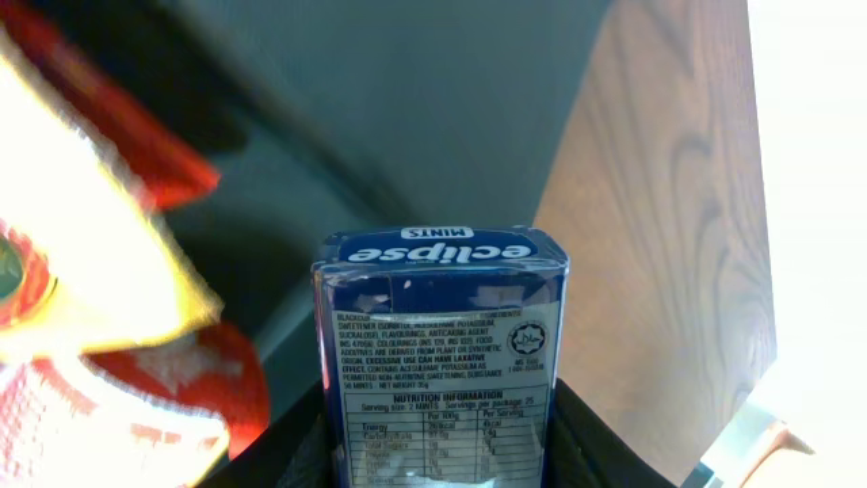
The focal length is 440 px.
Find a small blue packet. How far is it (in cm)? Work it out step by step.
Location: (440, 297)
Opposite edges: (321, 355), (556, 357)
Span in the image = √((556 − 321)² + (357 − 355)²) = 235 px
Real span ≈ 3.7 cm
Distance from the camera = focal length × real span / span in the image = 440 × 3.7 / 235 = 6.9 cm
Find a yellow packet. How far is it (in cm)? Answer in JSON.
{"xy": [130, 298], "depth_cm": 7.4}
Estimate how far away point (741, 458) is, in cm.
70.8
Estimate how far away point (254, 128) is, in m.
0.16
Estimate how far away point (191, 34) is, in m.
0.14
